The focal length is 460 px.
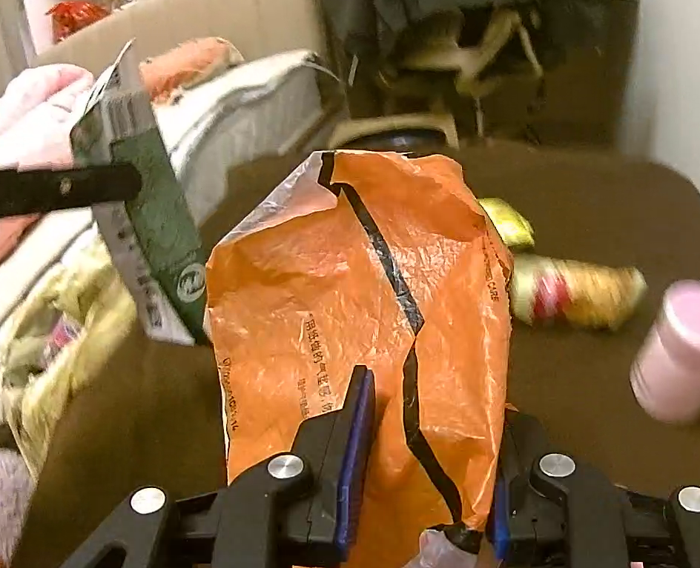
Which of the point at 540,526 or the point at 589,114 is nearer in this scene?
the point at 540,526

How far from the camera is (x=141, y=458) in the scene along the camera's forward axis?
249 millimetres

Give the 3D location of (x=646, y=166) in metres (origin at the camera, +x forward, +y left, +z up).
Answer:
(0.431, -0.333, 0.134)

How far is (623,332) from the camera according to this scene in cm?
27.0

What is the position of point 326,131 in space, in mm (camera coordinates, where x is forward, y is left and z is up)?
(1283, 76, 440)

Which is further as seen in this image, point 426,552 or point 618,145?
point 618,145

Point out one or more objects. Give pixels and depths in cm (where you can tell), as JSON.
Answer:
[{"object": "pink bottle", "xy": [687, 353], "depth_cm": 18.3}, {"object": "yellow packet", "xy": [505, 220]}, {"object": "crumpled orange plastic bag", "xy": [360, 286], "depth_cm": 14.1}]

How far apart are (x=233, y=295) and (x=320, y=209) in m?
0.045

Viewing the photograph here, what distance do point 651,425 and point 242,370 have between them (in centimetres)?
22.3

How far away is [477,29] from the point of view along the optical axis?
3.126 ft

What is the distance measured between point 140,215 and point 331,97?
1228 millimetres

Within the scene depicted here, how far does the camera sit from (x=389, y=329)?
126 millimetres

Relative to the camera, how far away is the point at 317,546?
67 mm

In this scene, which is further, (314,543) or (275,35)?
(275,35)

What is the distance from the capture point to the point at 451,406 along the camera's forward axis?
3.62 inches

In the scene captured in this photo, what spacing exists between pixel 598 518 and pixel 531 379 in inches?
8.27

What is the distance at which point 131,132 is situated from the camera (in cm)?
19.2

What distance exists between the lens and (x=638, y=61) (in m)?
1.030
